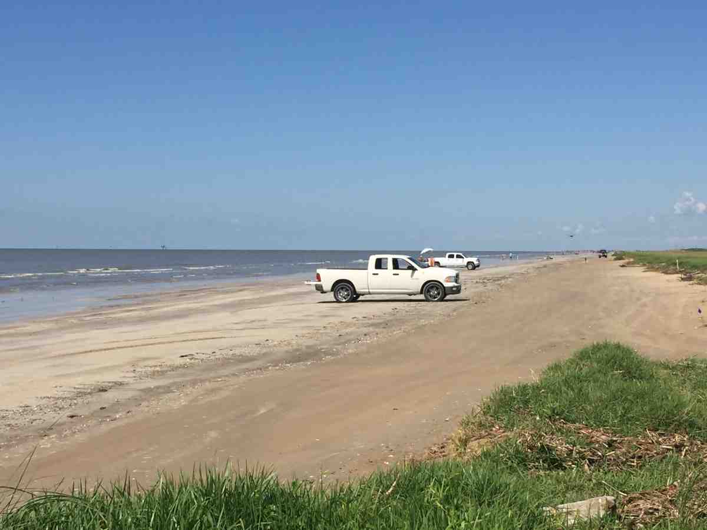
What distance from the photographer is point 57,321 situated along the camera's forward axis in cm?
2219

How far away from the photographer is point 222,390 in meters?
10.2

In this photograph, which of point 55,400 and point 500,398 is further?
point 55,400

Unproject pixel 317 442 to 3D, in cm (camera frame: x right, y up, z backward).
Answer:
(-39, -192, -727)

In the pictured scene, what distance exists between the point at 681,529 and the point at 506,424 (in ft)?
9.46

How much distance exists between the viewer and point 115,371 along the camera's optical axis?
12.1m

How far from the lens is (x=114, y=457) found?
6836 mm

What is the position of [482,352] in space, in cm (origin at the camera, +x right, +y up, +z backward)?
(259, -175, -1345)

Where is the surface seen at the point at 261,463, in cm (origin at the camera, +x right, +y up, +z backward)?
(-90, -195, -659)

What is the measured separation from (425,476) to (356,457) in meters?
2.32

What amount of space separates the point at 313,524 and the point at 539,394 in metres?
4.46

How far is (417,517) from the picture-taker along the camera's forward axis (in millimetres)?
3574

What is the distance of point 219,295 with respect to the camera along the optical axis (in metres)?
34.2

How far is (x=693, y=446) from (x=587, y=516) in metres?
2.66

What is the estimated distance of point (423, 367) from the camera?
11.9 m

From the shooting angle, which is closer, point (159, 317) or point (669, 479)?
point (669, 479)

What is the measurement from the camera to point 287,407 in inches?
354

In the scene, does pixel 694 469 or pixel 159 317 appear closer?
pixel 694 469

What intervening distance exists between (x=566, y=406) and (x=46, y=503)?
16.4 ft

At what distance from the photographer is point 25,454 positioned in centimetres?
708

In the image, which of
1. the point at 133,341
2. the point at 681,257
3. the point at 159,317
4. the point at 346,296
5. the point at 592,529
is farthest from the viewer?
the point at 681,257

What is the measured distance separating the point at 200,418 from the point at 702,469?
5.71 metres

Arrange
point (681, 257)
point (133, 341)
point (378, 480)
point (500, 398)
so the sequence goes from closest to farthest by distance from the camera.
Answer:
point (378, 480) < point (500, 398) < point (133, 341) < point (681, 257)
